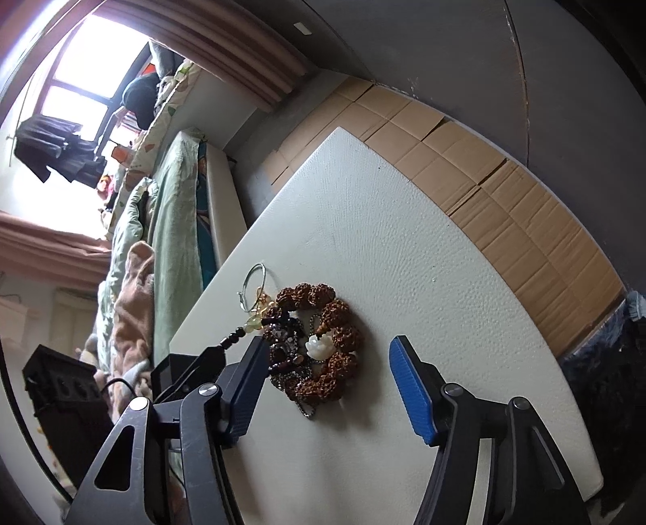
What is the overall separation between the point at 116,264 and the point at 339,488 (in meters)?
1.016

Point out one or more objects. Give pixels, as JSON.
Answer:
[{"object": "brown bracelet", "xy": [337, 347]}]

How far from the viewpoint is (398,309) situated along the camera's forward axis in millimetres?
144

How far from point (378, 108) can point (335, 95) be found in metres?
0.344

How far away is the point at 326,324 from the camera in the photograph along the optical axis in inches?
6.19

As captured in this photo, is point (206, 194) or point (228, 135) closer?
point (206, 194)

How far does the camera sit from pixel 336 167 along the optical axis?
0.201 meters

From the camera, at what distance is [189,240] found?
62.0cm

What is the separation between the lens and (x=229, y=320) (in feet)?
0.849

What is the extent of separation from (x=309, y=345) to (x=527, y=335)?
0.132 m

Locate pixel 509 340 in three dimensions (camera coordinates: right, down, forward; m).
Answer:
(0.092, 0.031, 0.098)

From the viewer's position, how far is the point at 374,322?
0.153 meters

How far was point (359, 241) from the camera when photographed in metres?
0.172

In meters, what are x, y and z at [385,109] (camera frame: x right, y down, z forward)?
(0.219, -0.630, 0.754)

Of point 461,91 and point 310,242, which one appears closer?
point 310,242

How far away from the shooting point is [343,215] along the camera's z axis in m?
0.186

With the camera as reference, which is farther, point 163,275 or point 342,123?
point 342,123

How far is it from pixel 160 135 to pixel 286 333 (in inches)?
65.78
